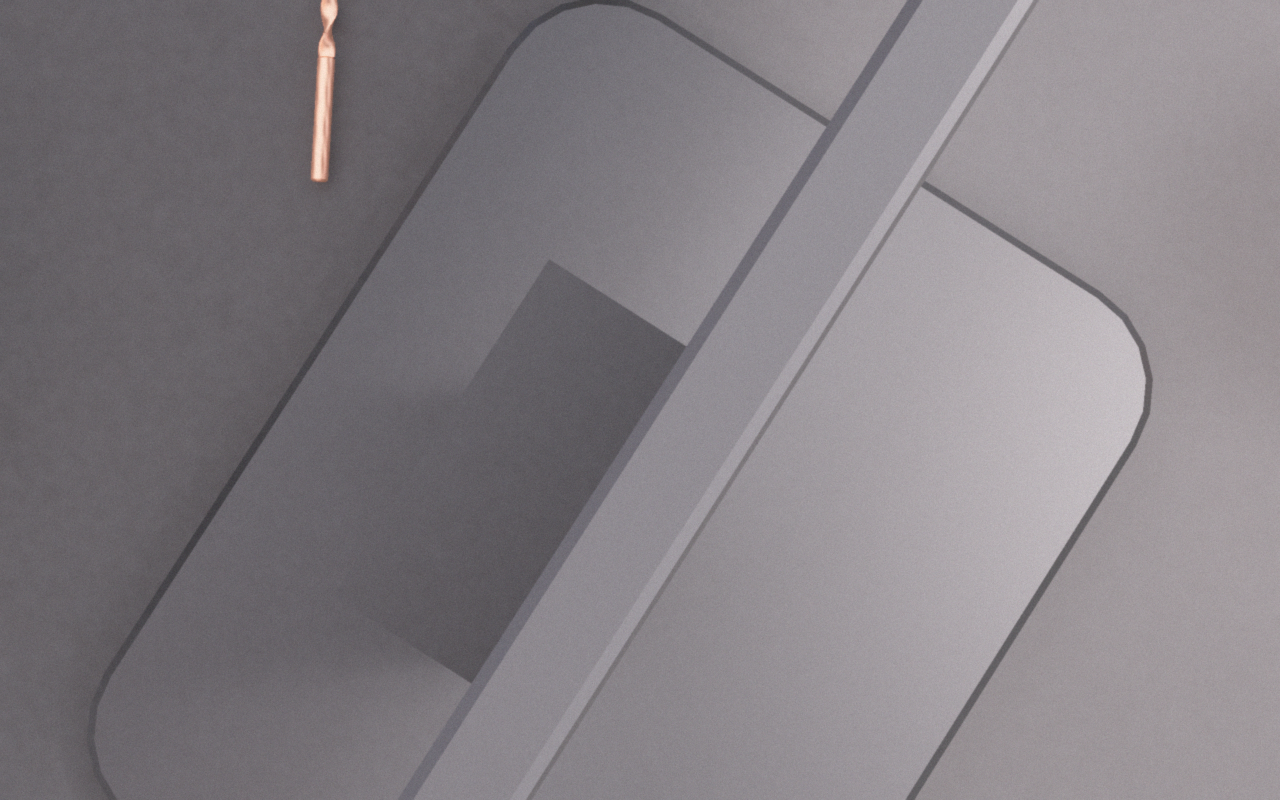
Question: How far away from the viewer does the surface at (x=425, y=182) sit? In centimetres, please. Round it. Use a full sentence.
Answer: The camera depth at the surface at (x=425, y=182) is 69cm.

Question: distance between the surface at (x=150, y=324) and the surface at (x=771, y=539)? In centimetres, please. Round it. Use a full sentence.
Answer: Between the surface at (x=150, y=324) and the surface at (x=771, y=539), the distance is 15cm.

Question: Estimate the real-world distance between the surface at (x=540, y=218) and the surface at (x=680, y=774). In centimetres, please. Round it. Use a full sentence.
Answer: The surface at (x=680, y=774) lies at a distance from the surface at (x=540, y=218) of about 13cm.

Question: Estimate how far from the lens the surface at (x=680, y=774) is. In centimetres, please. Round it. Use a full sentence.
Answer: The depth of the surface at (x=680, y=774) is 68cm.

